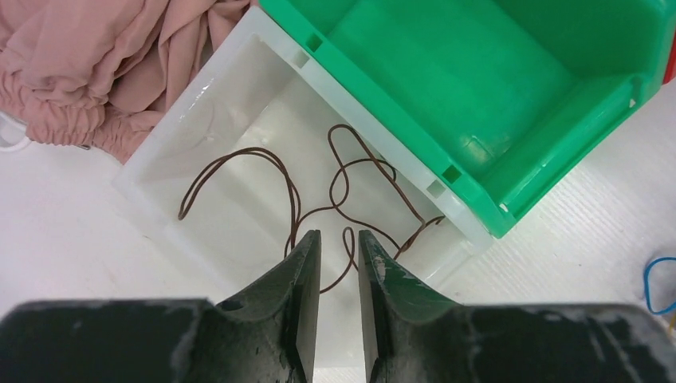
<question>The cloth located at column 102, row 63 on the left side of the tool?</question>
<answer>Yep</answer>
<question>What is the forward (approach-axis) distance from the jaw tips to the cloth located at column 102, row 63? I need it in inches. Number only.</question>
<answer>3.9</answer>
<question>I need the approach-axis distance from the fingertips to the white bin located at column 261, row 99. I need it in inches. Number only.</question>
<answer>4.3</answer>
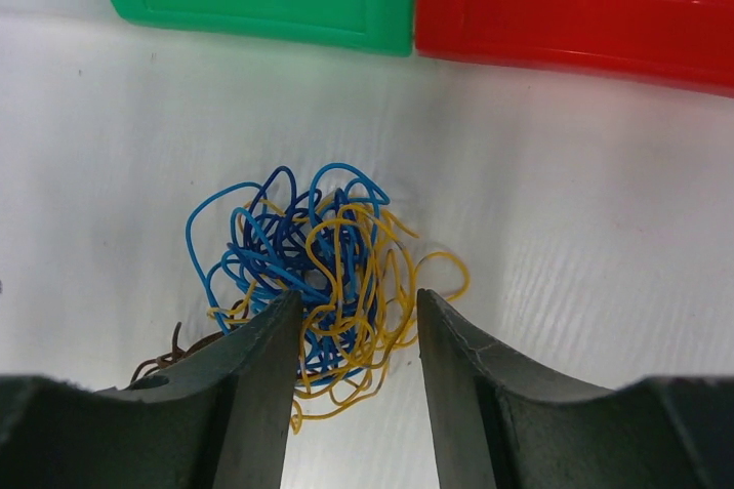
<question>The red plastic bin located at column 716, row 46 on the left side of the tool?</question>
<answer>Nope</answer>
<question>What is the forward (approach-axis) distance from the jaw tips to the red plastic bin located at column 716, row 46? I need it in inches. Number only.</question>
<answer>1.7</answer>
